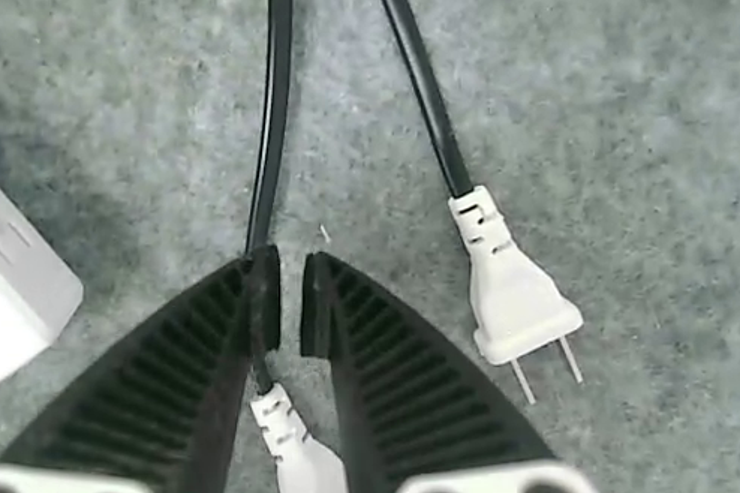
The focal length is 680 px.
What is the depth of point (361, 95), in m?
0.155
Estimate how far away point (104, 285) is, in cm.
15.7
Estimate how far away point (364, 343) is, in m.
0.104
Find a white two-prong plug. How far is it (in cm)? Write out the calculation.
Pixel: (523, 312)
Edges: (477, 320), (542, 270)
Span in pixels = √((542 − 477)² + (320 − 270)²) = 82 px
True span ≈ 1.9 cm
Depth = focal length × true span / span in pixels = 680 × 1.9 / 82 = 15.8 cm
